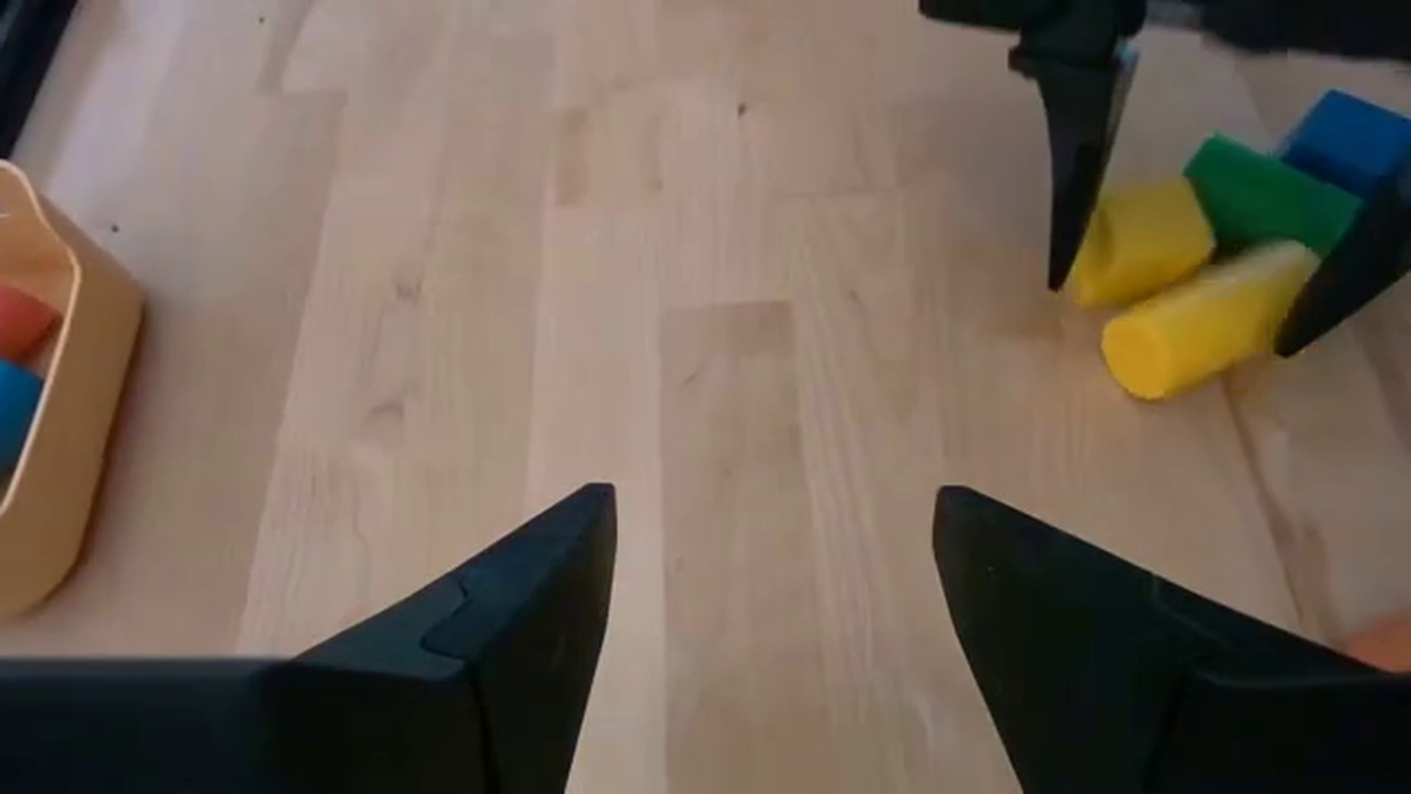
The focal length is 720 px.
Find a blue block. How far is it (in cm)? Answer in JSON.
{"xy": [1352, 135], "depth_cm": 23.1}
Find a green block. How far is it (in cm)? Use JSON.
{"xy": [1271, 192], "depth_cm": 23.0}
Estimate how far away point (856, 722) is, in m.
0.205
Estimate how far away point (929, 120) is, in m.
0.285
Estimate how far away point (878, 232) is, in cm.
26.7
